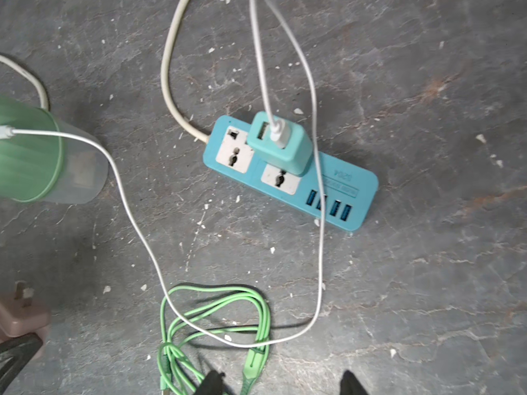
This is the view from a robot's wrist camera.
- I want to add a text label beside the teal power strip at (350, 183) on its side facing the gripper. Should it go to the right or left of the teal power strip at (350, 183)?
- Left.
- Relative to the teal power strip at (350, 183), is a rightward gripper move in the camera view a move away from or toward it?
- Toward.
